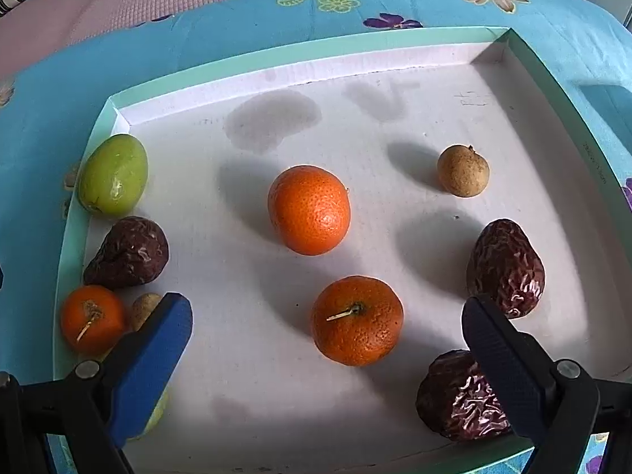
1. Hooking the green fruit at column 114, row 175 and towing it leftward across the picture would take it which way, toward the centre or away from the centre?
Away from the centre.
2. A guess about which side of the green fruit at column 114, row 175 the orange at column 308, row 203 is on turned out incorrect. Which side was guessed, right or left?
Left.
